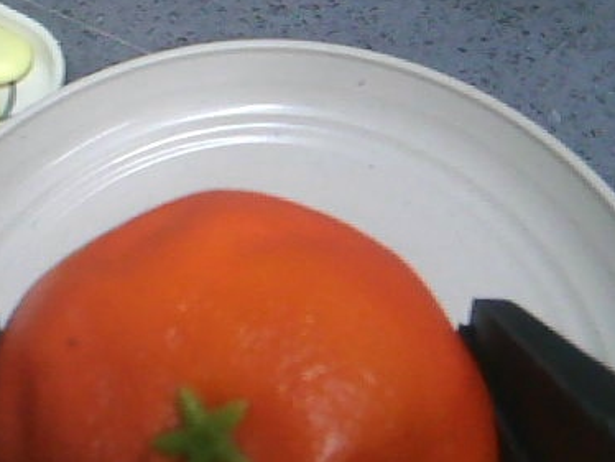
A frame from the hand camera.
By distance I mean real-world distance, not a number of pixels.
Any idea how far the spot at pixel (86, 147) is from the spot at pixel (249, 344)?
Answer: 14.9 centimetres
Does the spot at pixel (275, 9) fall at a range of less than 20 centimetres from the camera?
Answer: No
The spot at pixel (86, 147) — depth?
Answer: 21.9 centimetres
